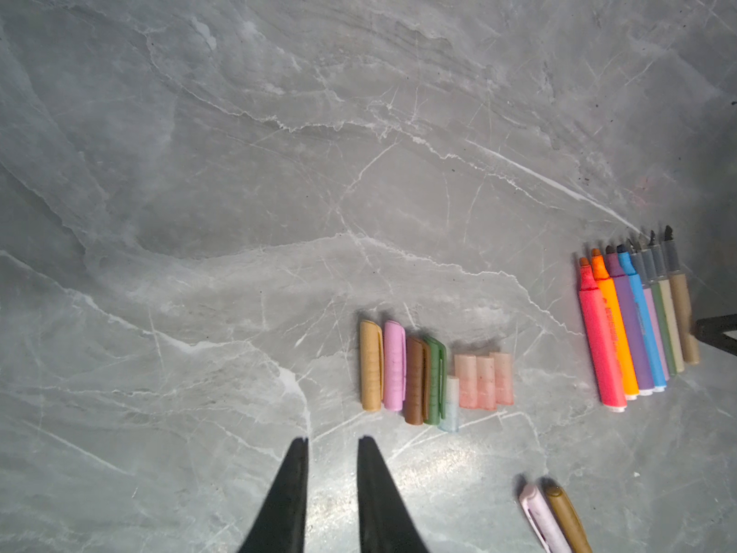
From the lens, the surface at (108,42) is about 18.8 centimeters away.
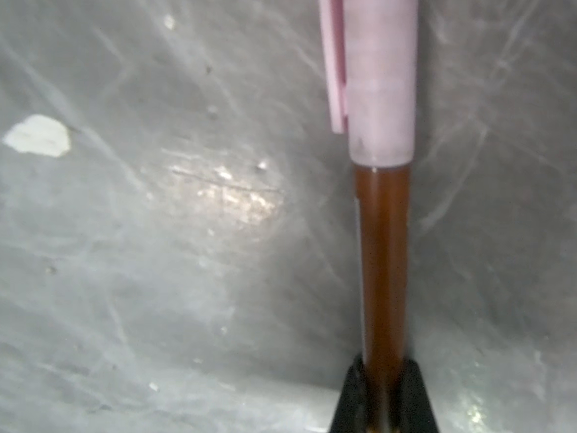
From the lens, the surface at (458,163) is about 6.8 centimeters away.
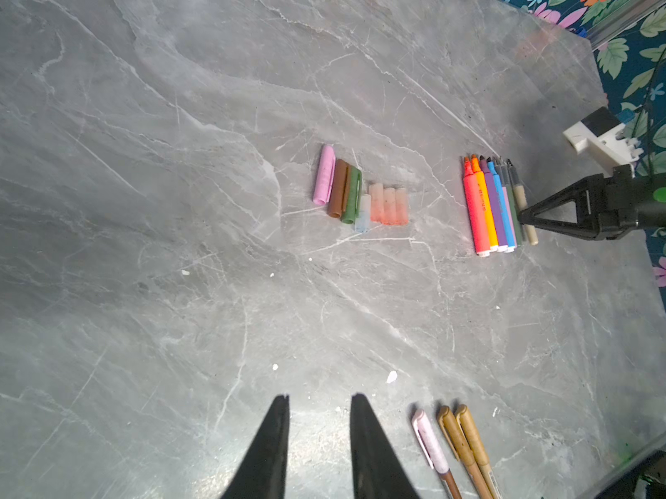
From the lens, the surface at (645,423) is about 45.6 centimeters away.
